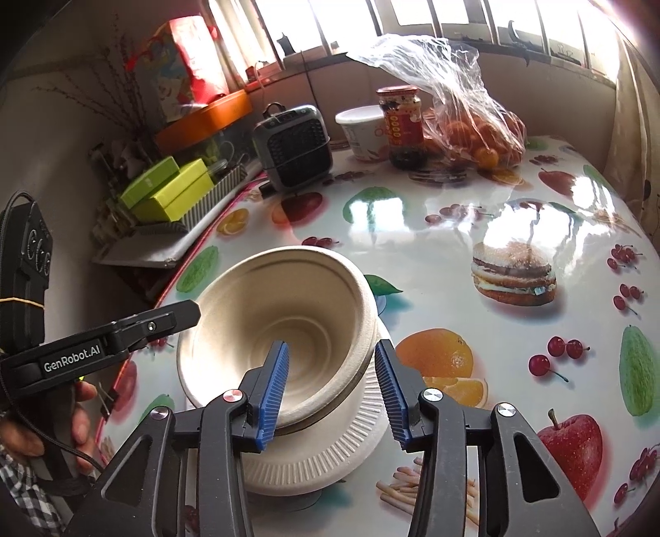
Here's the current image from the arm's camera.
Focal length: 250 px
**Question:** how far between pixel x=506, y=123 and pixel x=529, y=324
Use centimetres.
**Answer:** 35.3 centimetres

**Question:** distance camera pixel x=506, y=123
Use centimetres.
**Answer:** 28.9 centimetres

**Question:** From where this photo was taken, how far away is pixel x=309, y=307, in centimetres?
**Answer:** 17.6 centimetres

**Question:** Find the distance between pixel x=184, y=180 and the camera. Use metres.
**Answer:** 0.466 metres

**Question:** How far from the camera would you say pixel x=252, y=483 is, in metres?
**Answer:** 0.126 metres

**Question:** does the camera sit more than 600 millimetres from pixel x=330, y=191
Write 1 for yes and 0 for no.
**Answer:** 0

